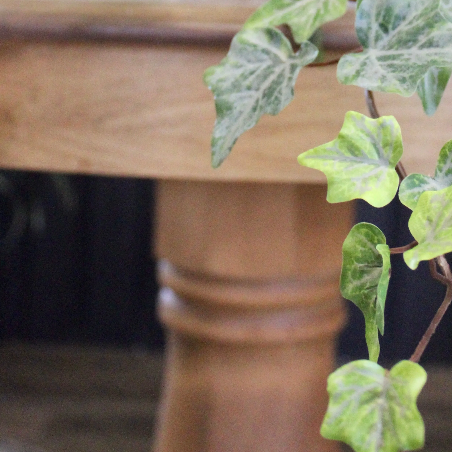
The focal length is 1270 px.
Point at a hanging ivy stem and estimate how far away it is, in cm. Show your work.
Pixel: (442, 308)
Endpoints: (417, 363), (446, 260)
Apparent size = √((446 - 417)² + (363 - 260)²) = 107 px
Physical size ≈ 4.1 cm
Depth = focal length · physical size / apparent size = 1270 · 4.1 / 107 = 48.7 cm
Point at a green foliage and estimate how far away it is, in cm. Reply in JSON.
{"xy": [375, 415], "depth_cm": 47.0}
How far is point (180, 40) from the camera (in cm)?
63.2
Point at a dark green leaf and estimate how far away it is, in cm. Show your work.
Pixel: (253, 83)
Endpoints: (213, 165), (284, 35)
Apparent size = √((284 - 213)² + (165 - 35)²) = 148 px
Physical size ≈ 6.5 cm
Depth = focal length · physical size / apparent size = 1270 · 6.5 / 148 = 55.8 cm
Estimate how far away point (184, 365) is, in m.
0.867
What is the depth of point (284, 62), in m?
0.570
